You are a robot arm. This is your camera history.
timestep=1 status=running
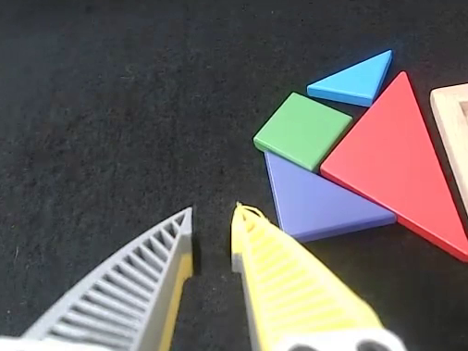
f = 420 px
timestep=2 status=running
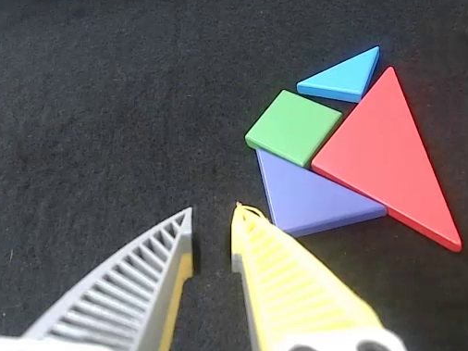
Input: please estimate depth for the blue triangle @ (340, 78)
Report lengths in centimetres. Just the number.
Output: 21.9
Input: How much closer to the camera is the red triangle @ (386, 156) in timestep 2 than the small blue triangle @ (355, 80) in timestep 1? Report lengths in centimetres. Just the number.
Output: 2.9
